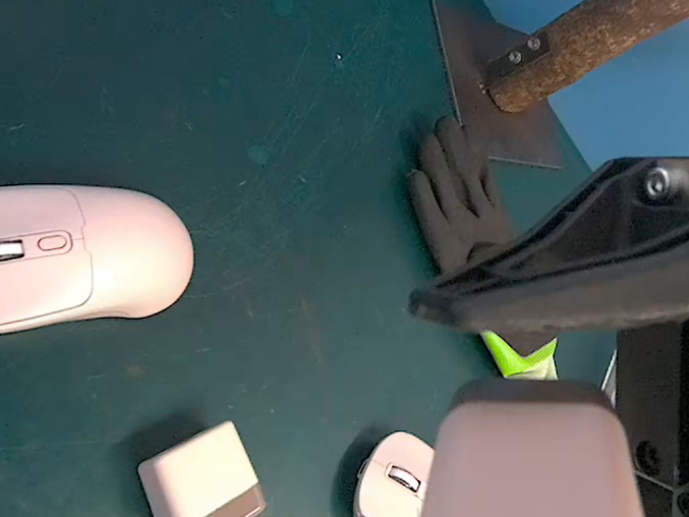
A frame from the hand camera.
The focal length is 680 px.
Input: Checking: how far is pixel 343,404 from pixel 553,169?
A. 5.7 cm B. 18.0 cm C. 32.1 cm D. 10.1 cm
Output: C. 32.1 cm
Input: What's the camera depth reading for pixel 543,508?
A. 2.2 cm B. 7.2 cm C. 3.9 cm D. 13.3 cm
Output: B. 7.2 cm
Input: Looking at this photo, what's the depth of pixel 553,169?
A. 109.3 cm B. 21.0 cm C. 36.4 cm D. 63.1 cm
Output: D. 63.1 cm
Input: Between pixel 210,493 and pixel 543,508, how far is it?
A. 29.9 cm B. 112.0 cm C. 57.9 cm D. 216.7 cm
Output: A. 29.9 cm
Input: I wonder if pixel 553,508 is further away from the camera than pixel 210,493.
A. No B. Yes
Output: A. No
Input: Looking at this photo, what's the depth of pixel 343,404?
A. 43.3 cm B. 159.1 cm C. 83.0 cm D. 22.6 cm
Output: A. 43.3 cm
